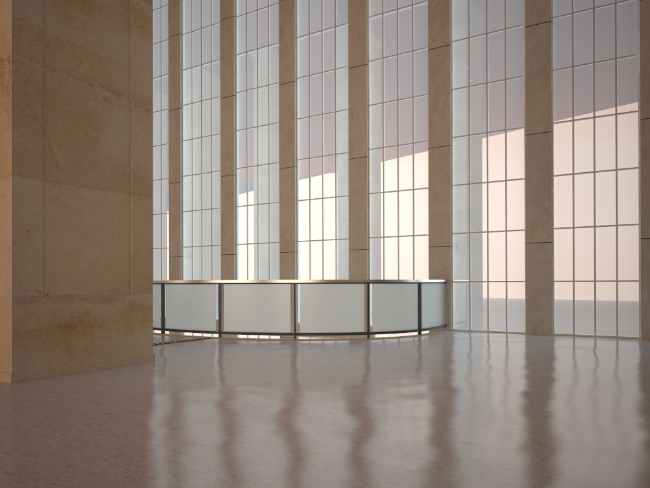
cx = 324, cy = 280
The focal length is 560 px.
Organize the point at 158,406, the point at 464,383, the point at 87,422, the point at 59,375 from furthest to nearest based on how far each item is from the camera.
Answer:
the point at 59,375 > the point at 464,383 > the point at 158,406 > the point at 87,422

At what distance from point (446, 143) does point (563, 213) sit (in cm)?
462

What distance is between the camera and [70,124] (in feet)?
34.4

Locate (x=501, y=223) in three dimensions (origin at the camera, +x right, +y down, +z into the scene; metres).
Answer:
(5.88, -1.90, 18.76)

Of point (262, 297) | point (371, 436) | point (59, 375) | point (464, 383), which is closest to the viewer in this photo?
point (371, 436)

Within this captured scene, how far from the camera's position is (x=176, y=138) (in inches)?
1049

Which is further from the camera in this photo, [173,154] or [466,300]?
[173,154]

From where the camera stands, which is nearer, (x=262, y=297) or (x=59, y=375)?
(x=59, y=375)

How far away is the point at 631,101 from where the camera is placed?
1674cm

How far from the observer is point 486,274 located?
748 inches

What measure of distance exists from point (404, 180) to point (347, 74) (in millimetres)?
4985

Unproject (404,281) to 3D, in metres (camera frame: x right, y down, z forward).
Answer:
(2.44, 0.01, 17.23)

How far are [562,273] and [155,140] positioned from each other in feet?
65.0

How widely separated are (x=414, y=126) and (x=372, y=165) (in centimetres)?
210

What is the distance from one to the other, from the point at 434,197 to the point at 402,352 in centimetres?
818

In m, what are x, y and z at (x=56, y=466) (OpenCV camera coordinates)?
(-2.48, 1.70, 5.17)

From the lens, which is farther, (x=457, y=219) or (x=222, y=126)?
(x=222, y=126)

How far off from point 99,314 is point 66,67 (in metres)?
4.67

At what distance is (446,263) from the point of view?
1960cm

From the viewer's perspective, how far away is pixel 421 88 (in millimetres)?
20254

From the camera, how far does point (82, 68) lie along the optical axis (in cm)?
1070

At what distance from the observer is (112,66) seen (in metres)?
11.3

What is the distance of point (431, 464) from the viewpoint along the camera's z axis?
518cm
